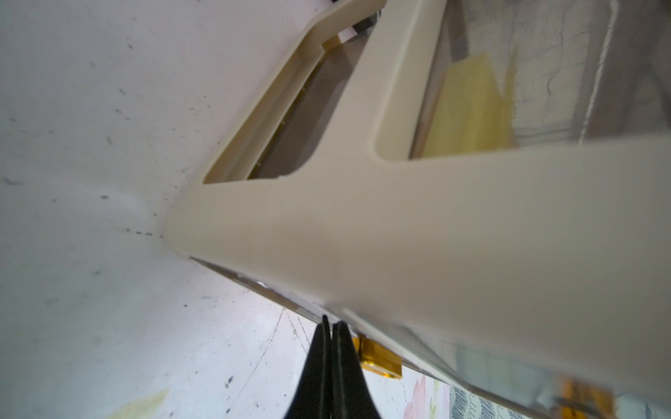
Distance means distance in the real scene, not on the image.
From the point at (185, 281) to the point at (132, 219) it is 1.3 inches.
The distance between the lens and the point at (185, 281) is 4.1 inches.
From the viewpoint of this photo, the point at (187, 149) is 4.2 inches away.
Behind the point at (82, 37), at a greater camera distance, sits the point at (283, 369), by 2.7 inches.
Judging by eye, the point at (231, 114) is 4.8 inches from the camera.
